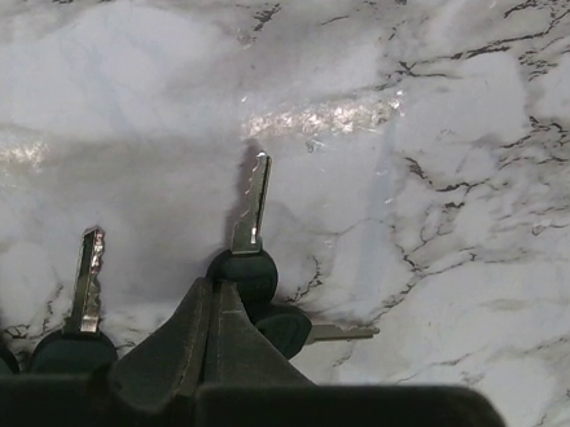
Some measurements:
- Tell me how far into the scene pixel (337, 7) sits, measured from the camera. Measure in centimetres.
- around 12.7 cm
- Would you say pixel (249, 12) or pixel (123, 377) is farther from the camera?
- pixel (249, 12)
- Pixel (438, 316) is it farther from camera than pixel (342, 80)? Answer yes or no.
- yes
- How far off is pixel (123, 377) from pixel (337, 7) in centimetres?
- around 9.9 cm
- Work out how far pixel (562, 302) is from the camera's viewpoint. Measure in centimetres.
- around 20.3 cm
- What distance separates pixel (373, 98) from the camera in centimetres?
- around 14.2 cm
